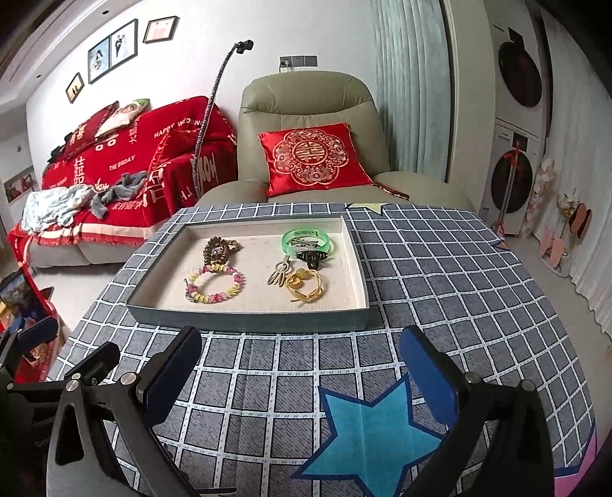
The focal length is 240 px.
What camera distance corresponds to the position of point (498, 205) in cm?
114.0

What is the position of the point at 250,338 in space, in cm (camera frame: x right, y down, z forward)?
(-5.2, 8.2, 23.8)

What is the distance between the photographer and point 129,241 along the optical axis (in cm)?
95.0

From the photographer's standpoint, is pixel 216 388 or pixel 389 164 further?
pixel 389 164

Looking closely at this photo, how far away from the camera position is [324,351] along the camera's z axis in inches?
8.68

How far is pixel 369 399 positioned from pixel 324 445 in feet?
0.188

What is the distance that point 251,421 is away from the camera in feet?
0.538

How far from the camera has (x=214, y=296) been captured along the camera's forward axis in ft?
0.914

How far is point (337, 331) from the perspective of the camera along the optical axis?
9.34 inches

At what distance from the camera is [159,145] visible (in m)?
0.902

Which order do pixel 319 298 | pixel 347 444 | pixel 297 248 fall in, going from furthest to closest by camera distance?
pixel 297 248, pixel 319 298, pixel 347 444

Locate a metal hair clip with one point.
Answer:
(304, 242)

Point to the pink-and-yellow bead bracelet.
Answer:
[214,283]

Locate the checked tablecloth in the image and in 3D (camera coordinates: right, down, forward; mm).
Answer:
(440, 291), at (188, 40, 272)

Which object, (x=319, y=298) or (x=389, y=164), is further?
(x=389, y=164)

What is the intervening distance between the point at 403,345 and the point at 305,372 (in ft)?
0.426

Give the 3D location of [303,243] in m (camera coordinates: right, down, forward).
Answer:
(0.006, -0.027, 0.360)

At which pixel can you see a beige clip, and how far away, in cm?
(279, 273), 31.2 cm

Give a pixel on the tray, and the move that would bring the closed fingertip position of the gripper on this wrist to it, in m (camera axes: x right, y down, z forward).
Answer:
(249, 317), offset (-0.051, 0.020, 0.096)

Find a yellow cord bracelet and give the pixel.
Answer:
(306,285)

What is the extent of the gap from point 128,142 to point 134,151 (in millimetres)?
107

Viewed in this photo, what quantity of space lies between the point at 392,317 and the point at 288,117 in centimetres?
111.7

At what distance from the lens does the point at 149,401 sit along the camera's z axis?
56 millimetres
